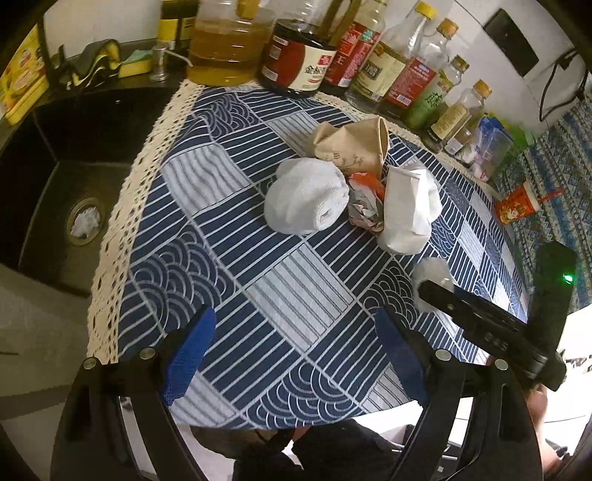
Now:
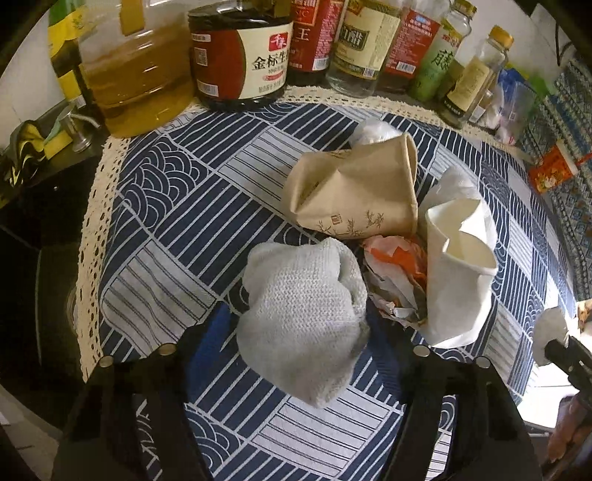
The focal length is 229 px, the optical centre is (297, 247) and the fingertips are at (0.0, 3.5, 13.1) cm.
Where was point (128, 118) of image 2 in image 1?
[207, 71]
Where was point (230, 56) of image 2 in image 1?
[293, 58]
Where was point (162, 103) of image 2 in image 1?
[233, 72]
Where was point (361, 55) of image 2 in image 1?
[373, 83]
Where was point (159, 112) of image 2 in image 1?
[228, 76]
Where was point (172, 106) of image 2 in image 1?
[238, 76]
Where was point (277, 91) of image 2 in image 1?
[312, 92]
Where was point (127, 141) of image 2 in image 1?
[202, 86]
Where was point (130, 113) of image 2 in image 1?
[210, 68]
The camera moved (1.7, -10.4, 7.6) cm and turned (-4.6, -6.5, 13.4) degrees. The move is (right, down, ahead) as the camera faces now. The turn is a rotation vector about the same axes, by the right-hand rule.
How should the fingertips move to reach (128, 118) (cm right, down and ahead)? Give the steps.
Match in image 1: (207, 71)
Lens distortion: too large to triangulate
Depth by eye ≈ 15.8 cm
Right of the camera ≈ -17.2 cm
Down from the camera ≈ -13.2 cm
From the fingertips = (right, down, depth) - fingertips = (-17.2, -13.2, 15.8) - (0.0, 3.5, 13.1) = (-17.2, -16.7, 2.7) cm
Between the fingers? no
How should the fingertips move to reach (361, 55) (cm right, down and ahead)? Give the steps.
Match in image 1: (373, 83)
Lens distortion: too large to triangulate
Depth by eye ≈ 17.3 cm
Right of the camera ≈ 6.9 cm
Down from the camera ≈ -20.5 cm
From the fingertips = (right, down, depth) - fingertips = (6.9, -20.5, 17.3) - (0.0, 3.5, 13.1) = (6.9, -24.0, 4.2) cm
Between the fingers? no
